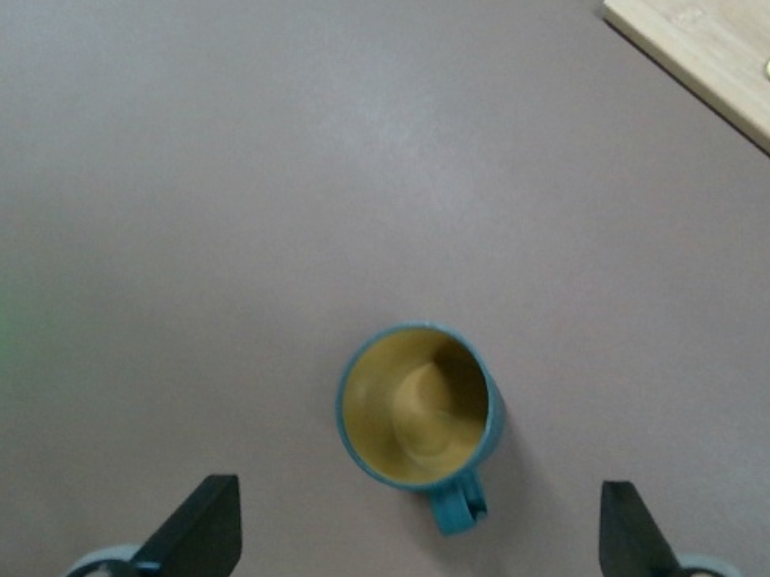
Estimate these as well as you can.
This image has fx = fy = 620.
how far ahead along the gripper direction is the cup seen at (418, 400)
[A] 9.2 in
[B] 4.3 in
[A]
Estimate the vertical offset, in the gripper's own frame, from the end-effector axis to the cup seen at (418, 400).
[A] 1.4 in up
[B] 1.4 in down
[B]
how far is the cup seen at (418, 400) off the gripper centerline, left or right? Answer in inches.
0.7 in left
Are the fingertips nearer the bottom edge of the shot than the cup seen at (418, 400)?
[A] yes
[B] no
[A]
